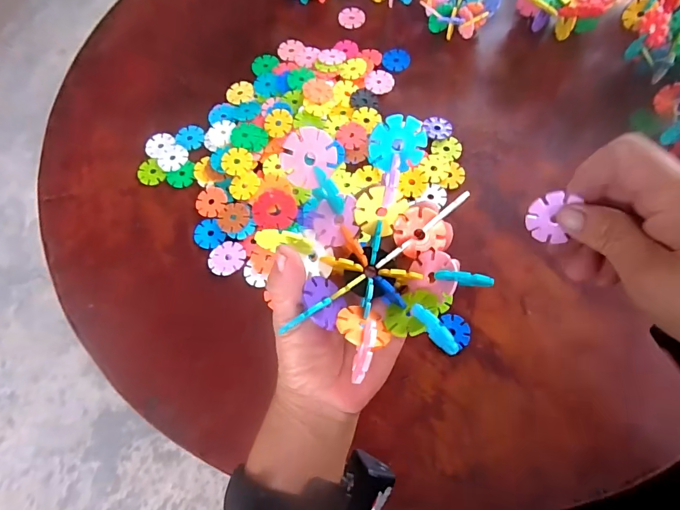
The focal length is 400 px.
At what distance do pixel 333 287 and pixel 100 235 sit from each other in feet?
0.981

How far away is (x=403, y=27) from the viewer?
48.6 cm

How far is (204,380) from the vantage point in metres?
0.348

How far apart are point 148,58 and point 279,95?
171mm

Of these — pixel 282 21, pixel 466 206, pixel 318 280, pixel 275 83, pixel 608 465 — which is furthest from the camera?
pixel 282 21

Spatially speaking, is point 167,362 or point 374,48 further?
point 374,48

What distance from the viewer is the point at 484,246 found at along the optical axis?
371 mm

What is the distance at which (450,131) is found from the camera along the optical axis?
42.5 cm

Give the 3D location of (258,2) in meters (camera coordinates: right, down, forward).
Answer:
(-0.102, -0.318, 0.520)

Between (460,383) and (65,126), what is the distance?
495 millimetres

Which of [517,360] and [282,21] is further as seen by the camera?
[282,21]

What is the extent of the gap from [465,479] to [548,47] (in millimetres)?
471

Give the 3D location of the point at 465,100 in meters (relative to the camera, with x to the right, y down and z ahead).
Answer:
(0.141, -0.172, 0.447)

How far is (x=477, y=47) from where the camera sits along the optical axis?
0.473 m

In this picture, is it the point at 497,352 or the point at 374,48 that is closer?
the point at 497,352

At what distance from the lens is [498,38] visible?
474mm

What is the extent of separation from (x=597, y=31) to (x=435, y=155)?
9.95 inches

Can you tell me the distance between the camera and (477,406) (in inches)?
12.84

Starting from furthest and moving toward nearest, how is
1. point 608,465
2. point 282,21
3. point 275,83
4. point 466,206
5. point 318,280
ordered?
point 282,21
point 275,83
point 466,206
point 608,465
point 318,280

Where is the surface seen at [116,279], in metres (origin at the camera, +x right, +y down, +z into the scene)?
(-0.210, 0.023, 0.390)

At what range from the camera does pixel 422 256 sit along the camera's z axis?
0.239 meters

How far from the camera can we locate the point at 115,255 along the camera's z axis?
40.2 cm

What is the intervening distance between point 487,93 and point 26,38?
4.067ft
